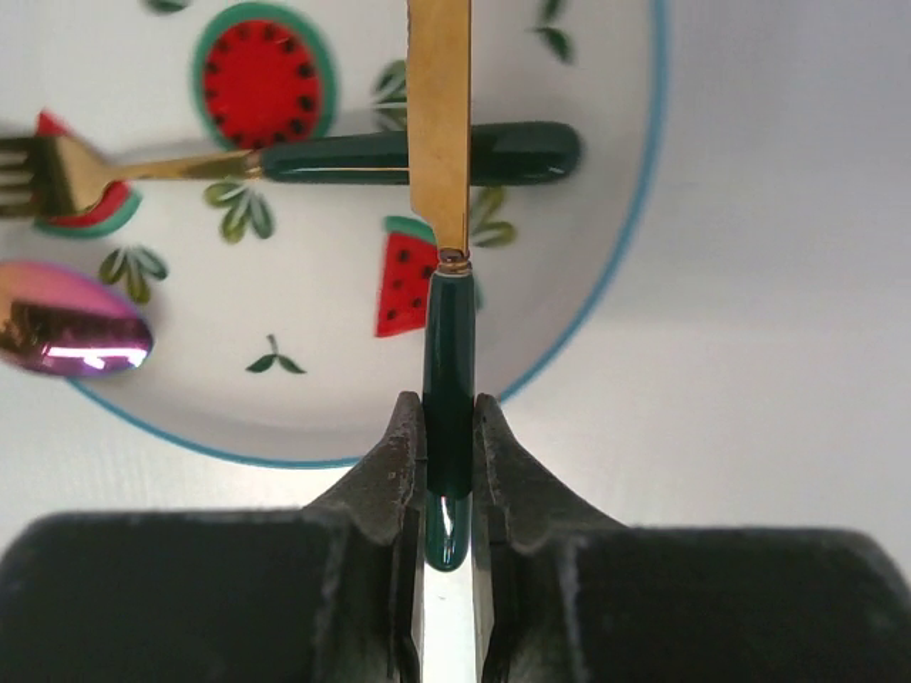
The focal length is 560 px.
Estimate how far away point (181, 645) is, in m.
0.029
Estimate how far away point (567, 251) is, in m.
0.155
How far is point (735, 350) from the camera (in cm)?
16.3
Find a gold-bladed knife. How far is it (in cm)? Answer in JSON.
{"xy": [440, 128], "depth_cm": 10.8}
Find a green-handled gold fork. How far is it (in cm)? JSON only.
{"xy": [527, 151], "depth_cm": 13.9}
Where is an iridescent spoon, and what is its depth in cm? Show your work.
Location: (69, 336)
Edge pixels: (76, 273), (76, 377)
Span in the image = 377 - 273 = 104 px
True span ≈ 3.2 cm
Distance = focal length · true span / span in the image = 560 · 3.2 / 104 = 17.2 cm
